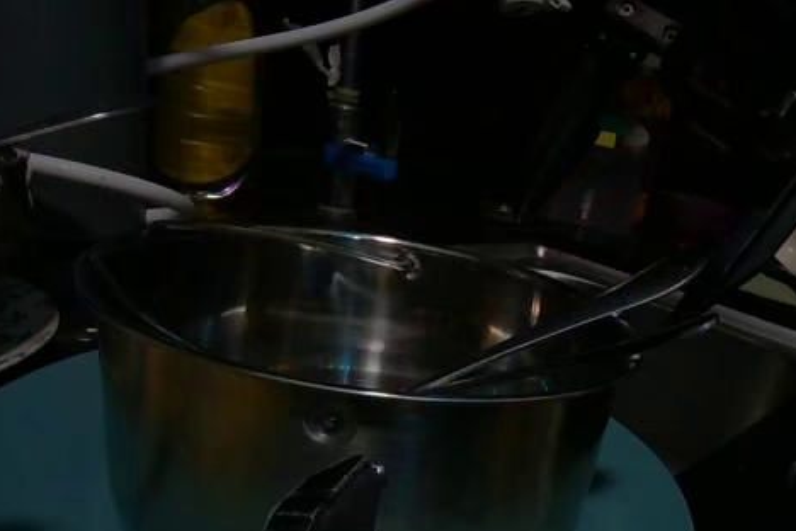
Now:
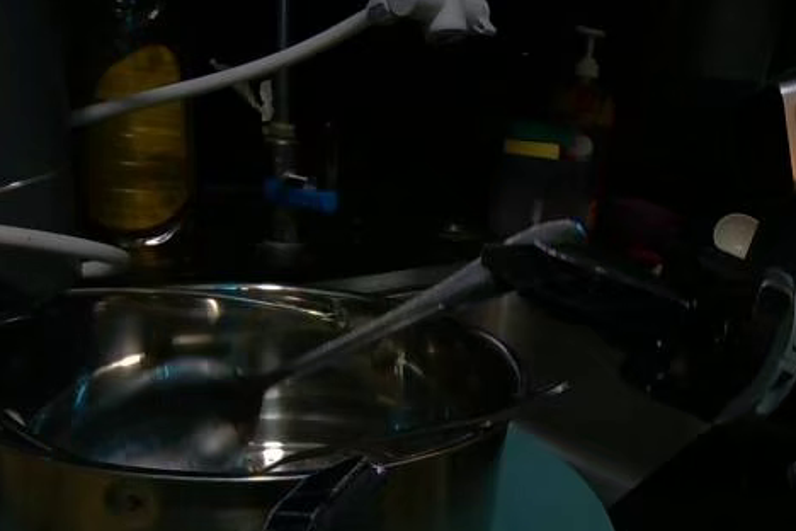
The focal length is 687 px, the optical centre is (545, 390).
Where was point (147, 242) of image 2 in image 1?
[208, 196]
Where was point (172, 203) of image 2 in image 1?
[235, 159]
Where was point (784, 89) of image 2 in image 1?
moved
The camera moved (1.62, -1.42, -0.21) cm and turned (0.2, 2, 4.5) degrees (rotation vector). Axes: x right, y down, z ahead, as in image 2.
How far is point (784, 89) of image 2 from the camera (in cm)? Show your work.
Same point in image 1: it moved, so can't triangulate
Depth by eye: about 25.0 cm
